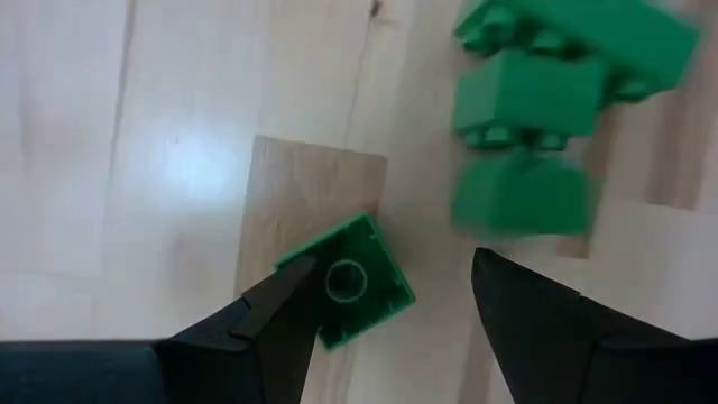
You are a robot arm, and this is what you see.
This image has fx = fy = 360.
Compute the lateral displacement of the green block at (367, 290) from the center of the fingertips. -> 0.9 centimetres left.
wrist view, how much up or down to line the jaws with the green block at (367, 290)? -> 0.8 centimetres down.
